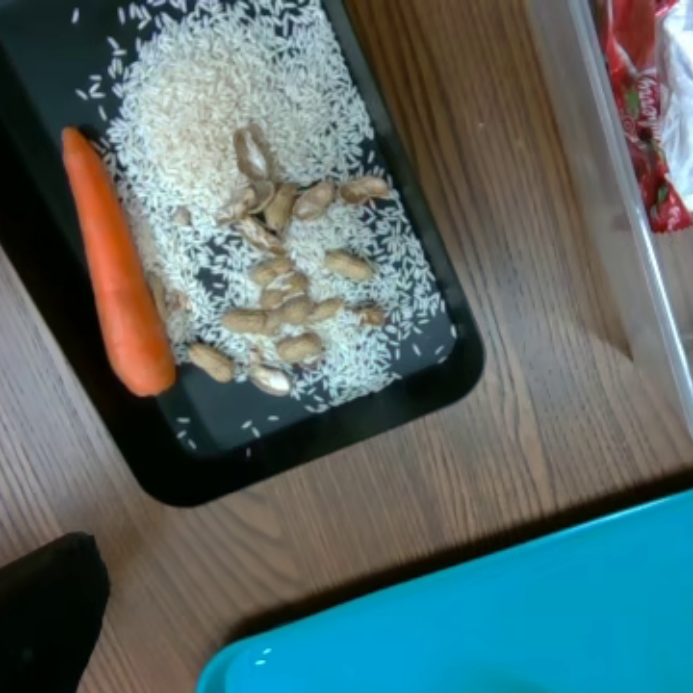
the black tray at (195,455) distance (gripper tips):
28.3 centimetres.
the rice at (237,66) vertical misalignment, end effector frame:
Up by 6.3 centimetres.
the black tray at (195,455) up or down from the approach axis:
Down.
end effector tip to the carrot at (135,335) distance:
25.4 centimetres.
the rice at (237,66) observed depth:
29.6 centimetres.
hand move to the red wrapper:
Right by 10.2 centimetres; up by 4.8 centimetres; forward by 22.0 centimetres.
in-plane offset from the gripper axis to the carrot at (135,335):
Left by 13.3 centimetres; down by 5.8 centimetres.
